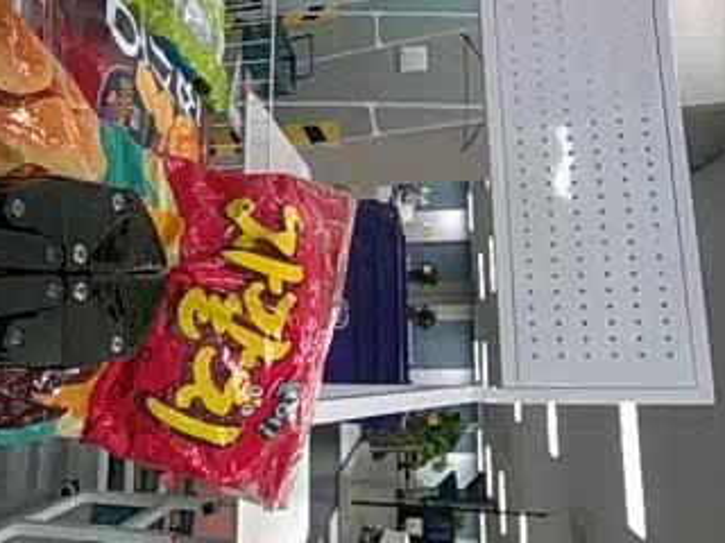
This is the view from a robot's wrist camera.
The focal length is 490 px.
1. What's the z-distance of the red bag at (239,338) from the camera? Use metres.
0.229
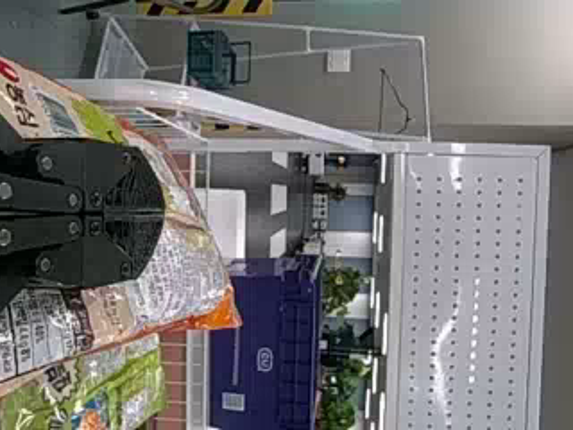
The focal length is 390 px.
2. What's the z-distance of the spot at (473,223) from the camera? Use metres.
0.482
